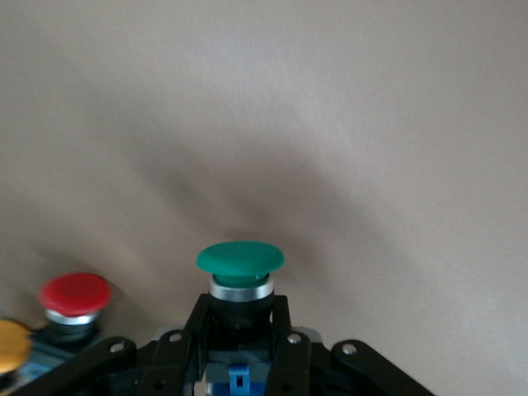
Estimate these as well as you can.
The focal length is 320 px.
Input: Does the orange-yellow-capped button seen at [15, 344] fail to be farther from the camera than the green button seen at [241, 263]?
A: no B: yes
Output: A
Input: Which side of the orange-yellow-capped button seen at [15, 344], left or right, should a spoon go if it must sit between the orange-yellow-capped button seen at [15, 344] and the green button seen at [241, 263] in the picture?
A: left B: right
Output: B
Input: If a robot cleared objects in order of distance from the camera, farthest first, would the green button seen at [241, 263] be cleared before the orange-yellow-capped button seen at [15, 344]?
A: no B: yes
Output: A
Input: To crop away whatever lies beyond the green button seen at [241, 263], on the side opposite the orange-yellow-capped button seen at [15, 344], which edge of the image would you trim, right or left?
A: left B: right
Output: B
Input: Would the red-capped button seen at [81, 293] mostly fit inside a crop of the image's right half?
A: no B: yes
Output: A
